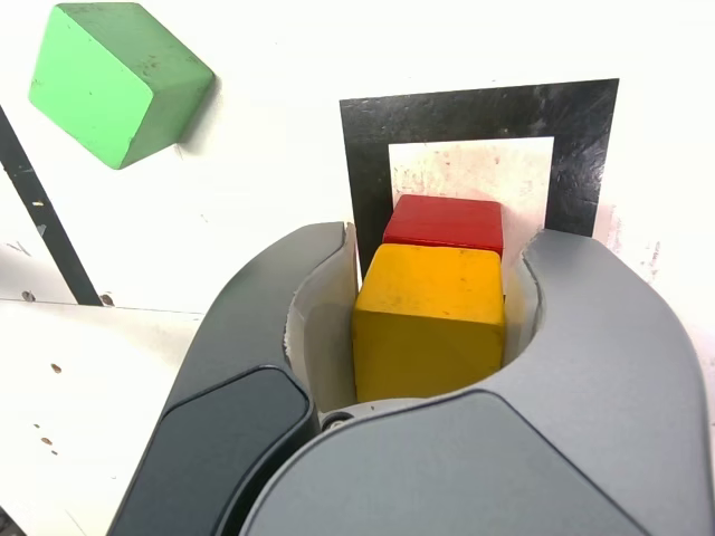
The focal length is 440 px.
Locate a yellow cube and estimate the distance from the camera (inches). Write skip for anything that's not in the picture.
column 429, row 322, 4 inches
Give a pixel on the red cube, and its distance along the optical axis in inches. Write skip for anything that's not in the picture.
column 446, row 223, 6 inches
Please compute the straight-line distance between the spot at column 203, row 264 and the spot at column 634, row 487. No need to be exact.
8 inches.
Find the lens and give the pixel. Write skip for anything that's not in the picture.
skip
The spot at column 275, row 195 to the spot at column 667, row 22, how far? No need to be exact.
6 inches.
